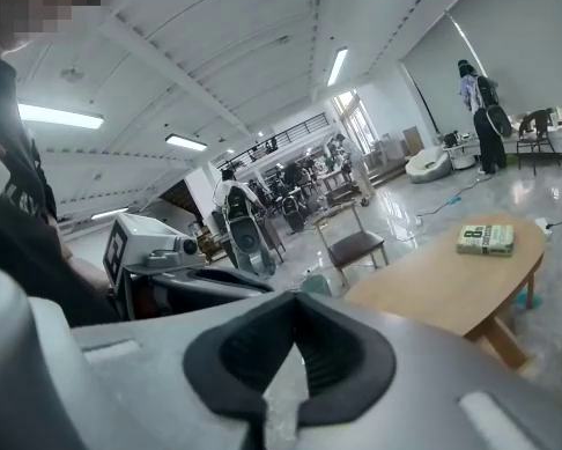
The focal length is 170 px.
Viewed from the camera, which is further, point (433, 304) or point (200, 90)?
point (200, 90)

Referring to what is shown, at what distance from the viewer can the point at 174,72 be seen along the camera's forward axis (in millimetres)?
1387

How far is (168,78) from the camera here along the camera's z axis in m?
1.534

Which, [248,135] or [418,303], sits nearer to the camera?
[418,303]

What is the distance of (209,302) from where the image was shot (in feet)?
0.424

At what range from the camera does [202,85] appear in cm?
198.3

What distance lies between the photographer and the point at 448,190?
6.228ft

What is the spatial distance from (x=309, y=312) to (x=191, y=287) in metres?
0.095

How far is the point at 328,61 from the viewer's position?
2.421m

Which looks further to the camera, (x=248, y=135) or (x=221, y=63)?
(x=248, y=135)

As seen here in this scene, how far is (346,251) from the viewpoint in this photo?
1.270 meters

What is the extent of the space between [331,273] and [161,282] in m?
1.877

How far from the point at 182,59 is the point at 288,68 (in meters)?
1.909

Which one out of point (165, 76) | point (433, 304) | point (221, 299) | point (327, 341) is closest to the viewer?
point (327, 341)

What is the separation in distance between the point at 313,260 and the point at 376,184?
2985mm

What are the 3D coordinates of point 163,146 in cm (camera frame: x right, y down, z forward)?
(-247.9, -155.8, 306.5)

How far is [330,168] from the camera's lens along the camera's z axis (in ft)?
14.224

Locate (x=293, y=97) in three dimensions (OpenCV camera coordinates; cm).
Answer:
(25.2, -311.7, 361.2)

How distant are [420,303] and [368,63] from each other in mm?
5195

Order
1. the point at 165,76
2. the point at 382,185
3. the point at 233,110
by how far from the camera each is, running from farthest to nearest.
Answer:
the point at 382,185
the point at 233,110
the point at 165,76

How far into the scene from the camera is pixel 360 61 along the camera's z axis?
2.787m

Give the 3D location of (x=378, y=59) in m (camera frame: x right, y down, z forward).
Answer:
(2.432, -4.165, 2.847)

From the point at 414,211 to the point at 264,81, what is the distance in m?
3.316
